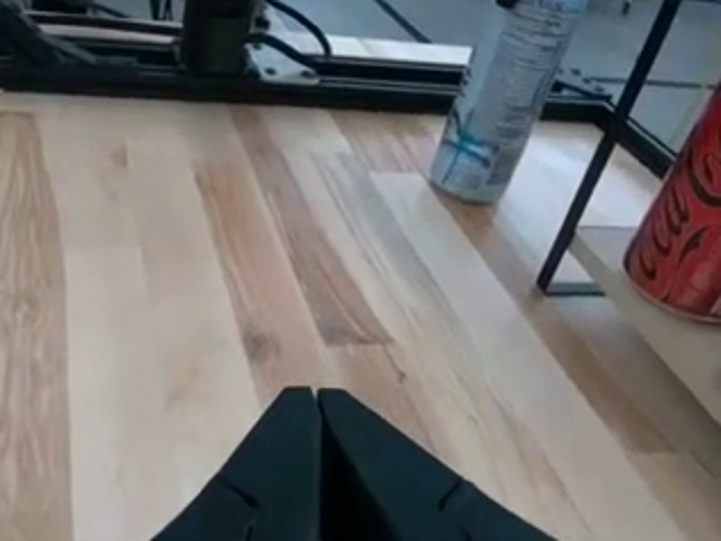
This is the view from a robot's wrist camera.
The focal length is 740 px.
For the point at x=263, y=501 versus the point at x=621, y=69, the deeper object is the point at x=621, y=69.
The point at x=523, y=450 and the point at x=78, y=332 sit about 22.1 centimetres from each other.
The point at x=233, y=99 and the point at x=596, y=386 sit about 35.4 centimetres from each other.
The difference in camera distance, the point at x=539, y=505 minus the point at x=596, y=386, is -7.9 centimetres.
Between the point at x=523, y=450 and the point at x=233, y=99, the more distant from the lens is the point at x=233, y=99.
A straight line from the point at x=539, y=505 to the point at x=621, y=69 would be 369.4 centimetres long.
